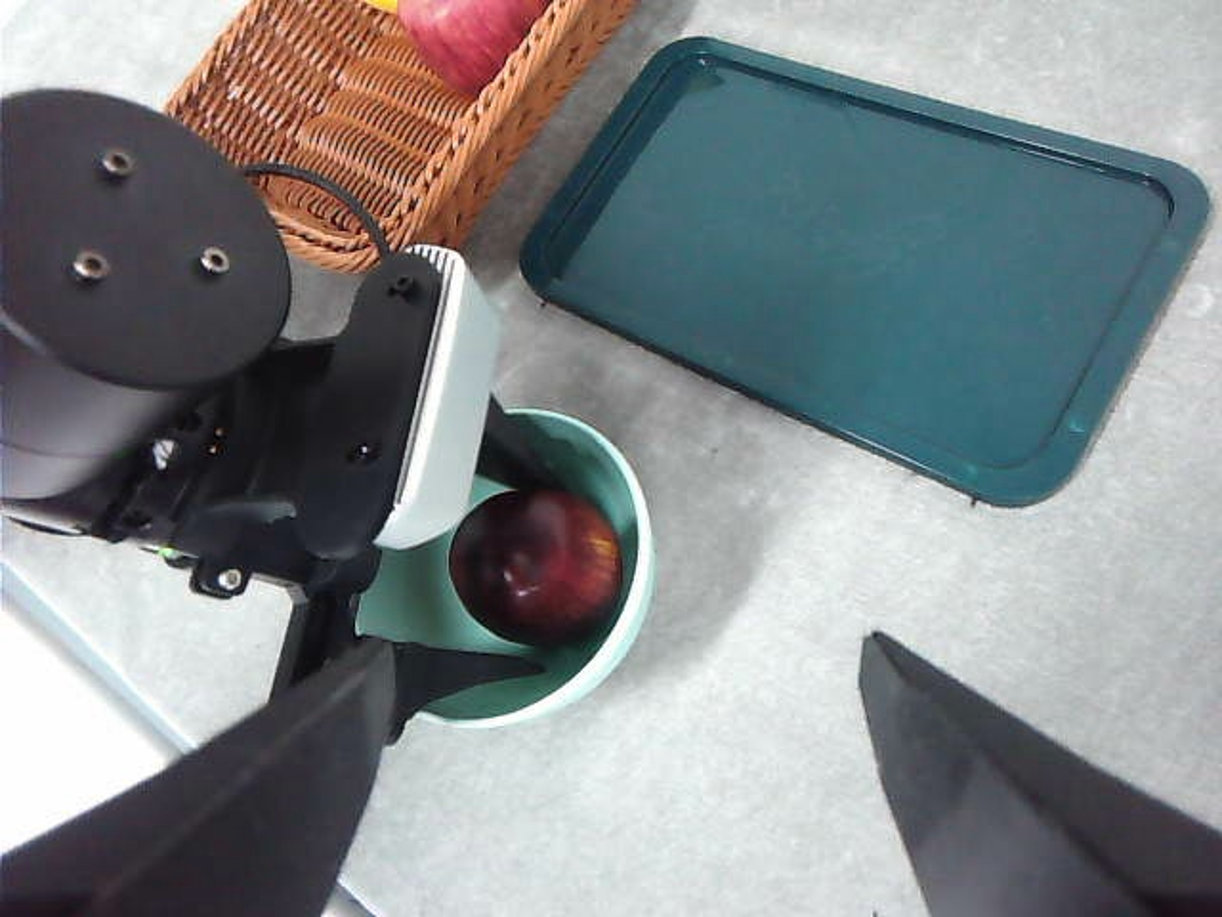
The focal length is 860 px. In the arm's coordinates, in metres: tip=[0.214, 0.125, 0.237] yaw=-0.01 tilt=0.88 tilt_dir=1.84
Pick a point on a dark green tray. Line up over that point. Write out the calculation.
Dark green tray: at (860, 251)
Spot straight below the gripper: (812, 799)
Gap right in the picture ~ 0.042 m
Gap up in the picture ~ 0.223 m
Picture right, in the arm's axes = (cos(yaw), sin(yaw)) = (cos(-0.01), sin(-0.01)) = (1.000, -0.010)
Picture up, in the arm's axes = (-sin(yaw), cos(yaw)) = (0.010, 1.000)
Move = gap right * picture right + gap up * picture up = 0.042 * (1.000, -0.010) + 0.223 * (0.010, 1.000) = (0.044, 0.223) m
Goal = tip + move = (0.214, 0.125) + (0.044, 0.223) = (0.258, 0.348) m
Length of the move = sqrt(0.044**2 + 0.223**2) = 0.227 m
Lined up to begin with (within 0.02 m)? 0.227 >= 0.02, so no
